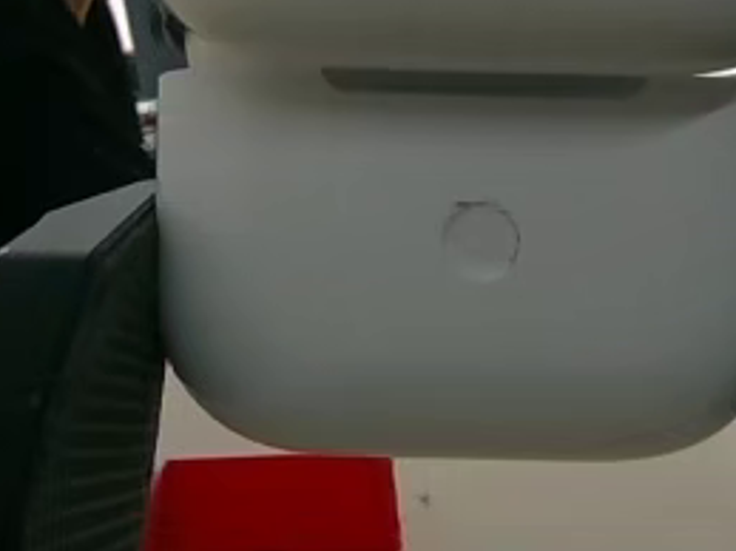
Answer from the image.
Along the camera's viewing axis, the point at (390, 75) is 0.085 meters out.
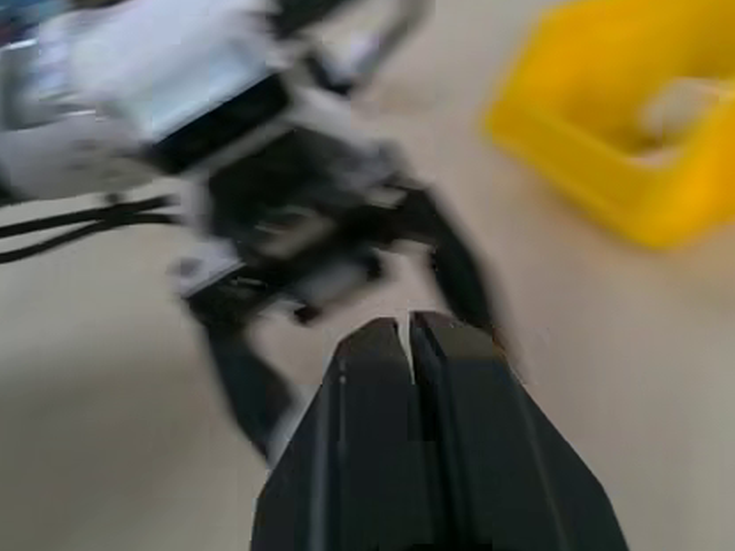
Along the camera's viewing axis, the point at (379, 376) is 0.073 meters out.
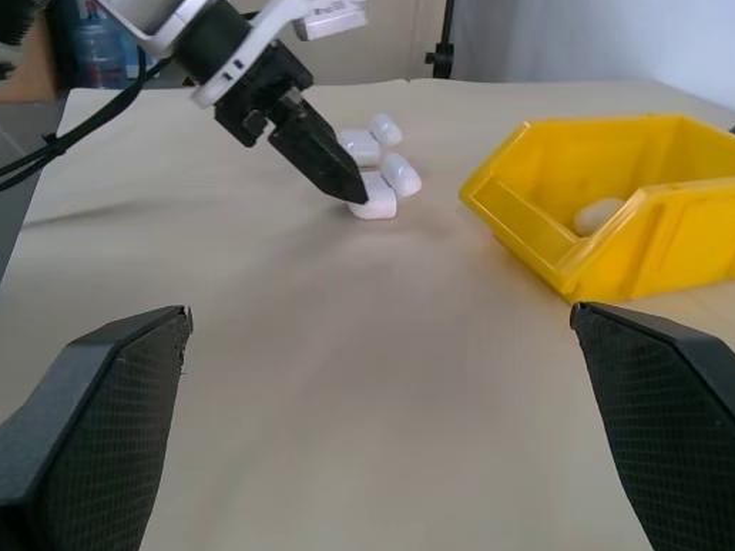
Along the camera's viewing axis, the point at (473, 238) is 0.407 meters out.
